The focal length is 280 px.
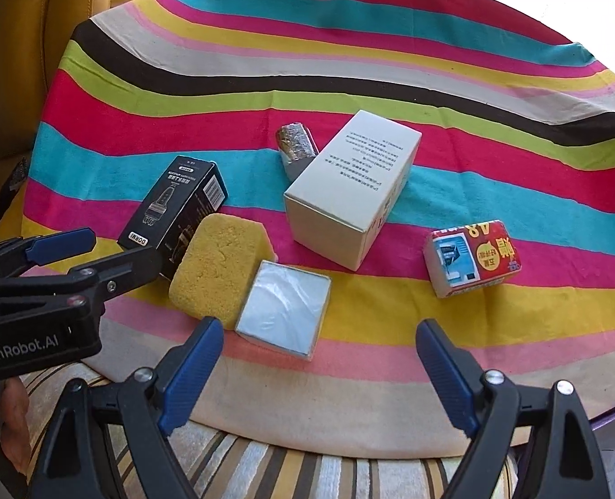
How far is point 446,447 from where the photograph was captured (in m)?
0.12

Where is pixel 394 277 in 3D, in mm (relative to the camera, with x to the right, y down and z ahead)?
(57, 19, 174)

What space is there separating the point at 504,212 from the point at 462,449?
191 millimetres

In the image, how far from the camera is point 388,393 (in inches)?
5.58

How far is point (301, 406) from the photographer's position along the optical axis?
5.59 inches

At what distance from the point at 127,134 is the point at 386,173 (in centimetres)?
30.8

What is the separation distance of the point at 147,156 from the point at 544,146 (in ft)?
1.57

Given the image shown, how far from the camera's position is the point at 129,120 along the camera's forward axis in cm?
27.1

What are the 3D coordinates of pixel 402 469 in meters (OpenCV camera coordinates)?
(0.053, 0.130, 0.115)

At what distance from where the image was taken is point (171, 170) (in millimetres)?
181

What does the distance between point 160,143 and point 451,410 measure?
329 millimetres

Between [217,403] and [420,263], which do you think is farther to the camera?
[420,263]

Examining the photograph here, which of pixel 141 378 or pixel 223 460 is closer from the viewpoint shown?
pixel 141 378

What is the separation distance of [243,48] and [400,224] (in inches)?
14.36

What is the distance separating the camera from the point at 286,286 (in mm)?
142

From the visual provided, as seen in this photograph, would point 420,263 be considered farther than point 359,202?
Yes

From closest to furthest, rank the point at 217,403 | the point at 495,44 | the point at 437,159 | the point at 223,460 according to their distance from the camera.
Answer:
1. the point at 223,460
2. the point at 217,403
3. the point at 437,159
4. the point at 495,44

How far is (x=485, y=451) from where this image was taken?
4.0 cm

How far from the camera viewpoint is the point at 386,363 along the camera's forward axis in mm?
150

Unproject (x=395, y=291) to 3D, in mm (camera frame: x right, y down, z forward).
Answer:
(56, 27, 170)

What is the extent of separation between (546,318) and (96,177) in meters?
0.46

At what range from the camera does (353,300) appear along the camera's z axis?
17.0 cm

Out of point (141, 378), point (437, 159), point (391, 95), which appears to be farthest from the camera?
point (391, 95)
